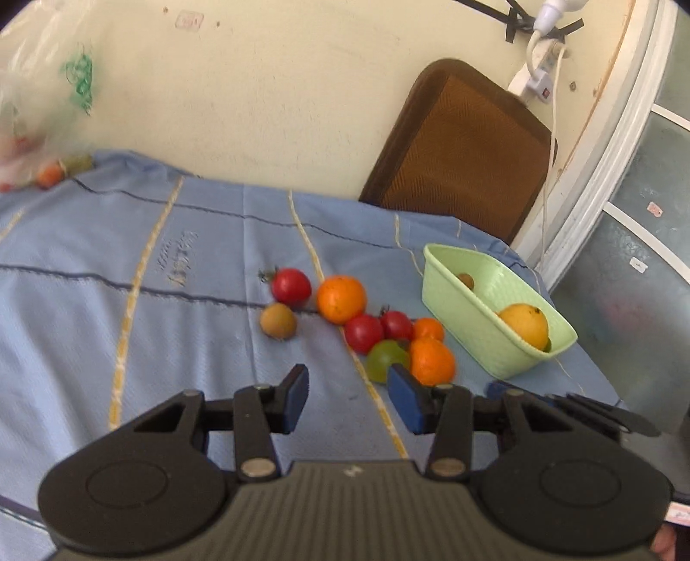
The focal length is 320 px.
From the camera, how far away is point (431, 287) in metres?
0.321

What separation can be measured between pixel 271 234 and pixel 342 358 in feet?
0.579

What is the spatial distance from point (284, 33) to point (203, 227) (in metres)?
0.269

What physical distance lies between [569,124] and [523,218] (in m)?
0.250

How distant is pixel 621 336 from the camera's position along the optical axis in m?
0.467

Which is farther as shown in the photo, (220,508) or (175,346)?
(175,346)

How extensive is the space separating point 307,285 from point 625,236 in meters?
0.629

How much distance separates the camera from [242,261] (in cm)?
26.7

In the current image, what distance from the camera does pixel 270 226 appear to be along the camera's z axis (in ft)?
1.144

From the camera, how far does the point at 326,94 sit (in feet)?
1.217

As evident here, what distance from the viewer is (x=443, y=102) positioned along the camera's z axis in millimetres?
392

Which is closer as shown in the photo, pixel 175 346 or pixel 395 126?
pixel 175 346

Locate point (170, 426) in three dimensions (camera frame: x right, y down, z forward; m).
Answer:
(-0.052, 0.037, 0.076)

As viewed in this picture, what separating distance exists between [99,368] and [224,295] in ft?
0.355

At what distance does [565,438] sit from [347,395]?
0.483 ft

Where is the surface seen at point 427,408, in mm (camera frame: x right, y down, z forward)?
(24, 36, 97)

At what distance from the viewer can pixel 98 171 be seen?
278 mm

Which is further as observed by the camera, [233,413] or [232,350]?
[232,350]

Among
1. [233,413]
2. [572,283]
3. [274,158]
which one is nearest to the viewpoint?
[233,413]

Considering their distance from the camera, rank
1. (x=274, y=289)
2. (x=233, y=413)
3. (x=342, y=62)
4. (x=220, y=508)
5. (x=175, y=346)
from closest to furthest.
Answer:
(x=220, y=508), (x=233, y=413), (x=175, y=346), (x=274, y=289), (x=342, y=62)

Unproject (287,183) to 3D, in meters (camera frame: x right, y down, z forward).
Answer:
(-0.095, -0.165, 0.443)

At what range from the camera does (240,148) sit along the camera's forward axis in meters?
0.387

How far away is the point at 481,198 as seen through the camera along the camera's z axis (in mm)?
544
